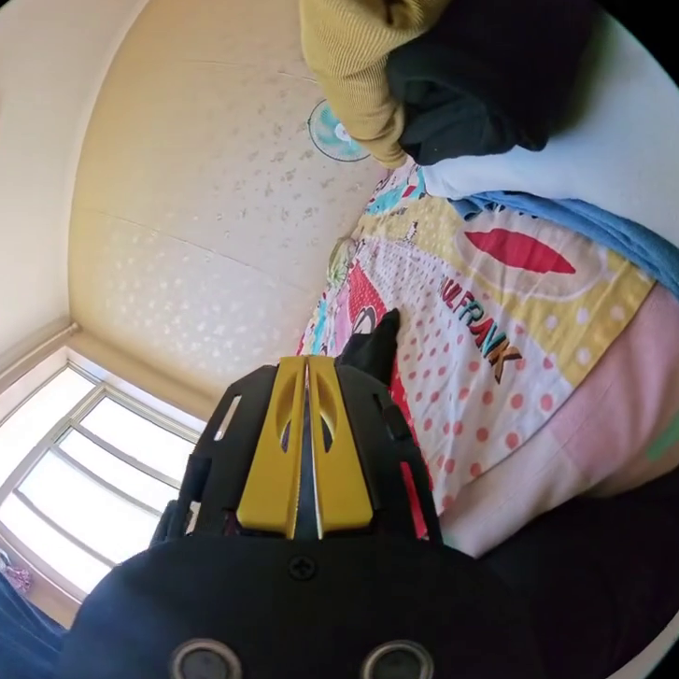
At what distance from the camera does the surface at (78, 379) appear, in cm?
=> I'd estimate 182.6 cm.
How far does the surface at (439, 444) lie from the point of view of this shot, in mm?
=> I'd estimate 188 mm.
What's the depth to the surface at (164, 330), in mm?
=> Depth: 2001 mm.
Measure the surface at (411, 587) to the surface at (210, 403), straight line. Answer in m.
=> The distance is about 2.586 m.
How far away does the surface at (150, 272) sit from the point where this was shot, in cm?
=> 174.9 cm from the camera.
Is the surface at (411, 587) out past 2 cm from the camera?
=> Yes
